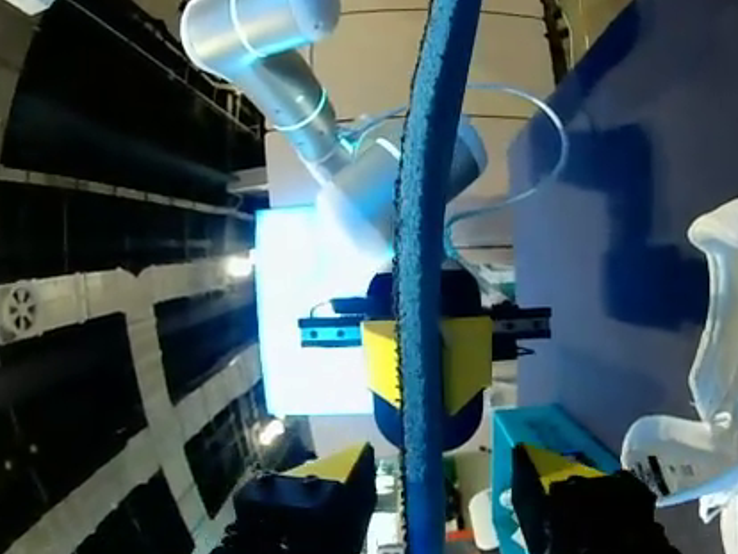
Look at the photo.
What depth does the camera see the surface at (225,469) at?
681 cm.
What depth does the camera see the surface at (193,496) at?
569 cm.
What depth does the camera see the surface at (330,48) at?
209 cm.
What depth does the camera see the surface at (139,300) at?
538 cm.
What depth does the camera see the surface at (346,111) at?
214 cm.
What depth does the camera see the surface at (494,398) at?
190 cm.
What's the range from the camera to the surface at (177,296)?
618 cm.
